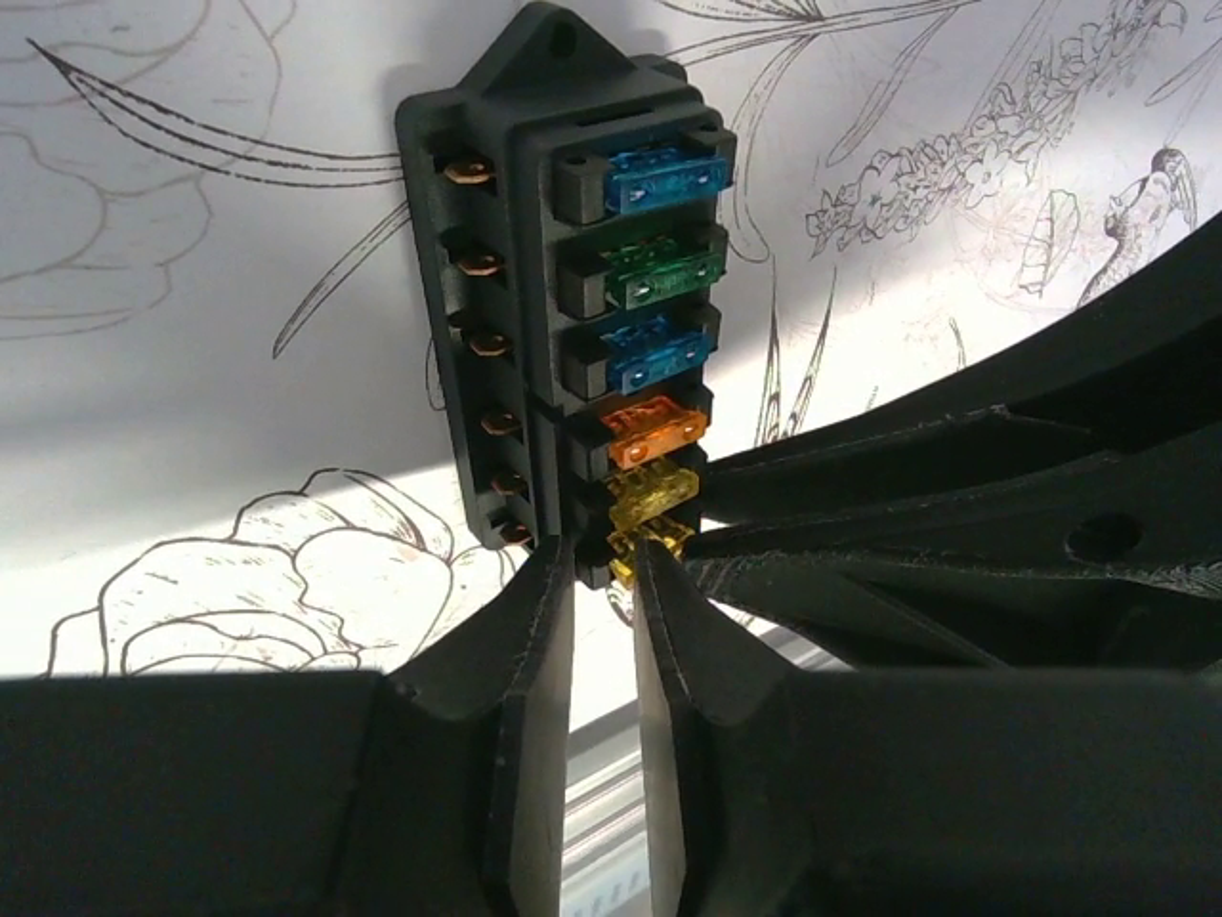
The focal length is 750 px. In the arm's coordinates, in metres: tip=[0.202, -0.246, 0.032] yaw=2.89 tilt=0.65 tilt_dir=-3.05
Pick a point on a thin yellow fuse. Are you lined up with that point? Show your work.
Thin yellow fuse: pixel (652, 488)
Spot straight below the gripper: (580, 550)
Gap right in the picture ≈ 0.014 m
Gap up in the picture ≈ 0.014 m
Picture right, in the arm's axes = (cos(yaw), sin(yaw)) = (cos(2.89), sin(2.89)) = (-0.969, 0.249)
Picture up, in the arm's axes = (-sin(yaw), cos(yaw)) = (-0.249, -0.969)
Move = gap right · picture right + gap up · picture up = 0.014 · (-0.969, 0.249) + 0.014 · (-0.249, -0.969) = (-0.017, -0.010) m
New position = tip + move = (0.202, -0.246) + (-0.017, -0.010) = (0.185, -0.256) m
Distance to move = √((-0.017)² + (-0.010)²) = 0.01972 m
Lined up (within 0.02 m)? 0.01972 < 0.02, so yes
